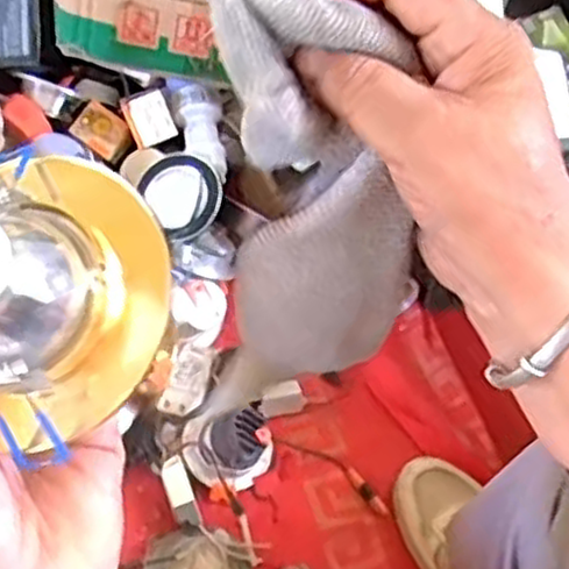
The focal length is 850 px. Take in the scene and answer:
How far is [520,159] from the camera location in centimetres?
25.9

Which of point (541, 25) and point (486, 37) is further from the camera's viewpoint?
point (541, 25)

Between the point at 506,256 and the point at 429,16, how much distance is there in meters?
0.081

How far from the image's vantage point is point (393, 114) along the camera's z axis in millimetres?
260

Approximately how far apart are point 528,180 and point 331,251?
0.228ft

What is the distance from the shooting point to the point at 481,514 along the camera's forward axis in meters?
0.683

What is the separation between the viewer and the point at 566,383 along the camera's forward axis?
286 mm

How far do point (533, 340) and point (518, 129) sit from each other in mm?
69

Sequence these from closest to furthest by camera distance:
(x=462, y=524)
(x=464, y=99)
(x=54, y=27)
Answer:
1. (x=464, y=99)
2. (x=462, y=524)
3. (x=54, y=27)

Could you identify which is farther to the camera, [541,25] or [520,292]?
[541,25]

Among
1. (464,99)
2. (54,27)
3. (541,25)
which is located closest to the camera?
(464,99)

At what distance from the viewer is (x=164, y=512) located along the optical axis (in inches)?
31.83

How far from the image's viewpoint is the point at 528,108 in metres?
0.262

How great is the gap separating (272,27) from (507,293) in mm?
115

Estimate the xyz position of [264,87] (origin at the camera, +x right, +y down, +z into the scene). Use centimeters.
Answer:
(-0.6, -6.3, 26.7)

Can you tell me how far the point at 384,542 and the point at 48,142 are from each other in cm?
55.1

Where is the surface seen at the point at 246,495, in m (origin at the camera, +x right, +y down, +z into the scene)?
(-0.037, 0.203, 0.832)

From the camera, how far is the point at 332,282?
0.981 feet

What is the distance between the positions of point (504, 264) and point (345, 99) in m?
0.073

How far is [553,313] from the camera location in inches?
10.69

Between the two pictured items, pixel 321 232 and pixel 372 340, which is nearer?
pixel 321 232

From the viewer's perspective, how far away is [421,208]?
0.271m

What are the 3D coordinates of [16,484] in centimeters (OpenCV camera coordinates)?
(-8.6, 6.4, 27.8)
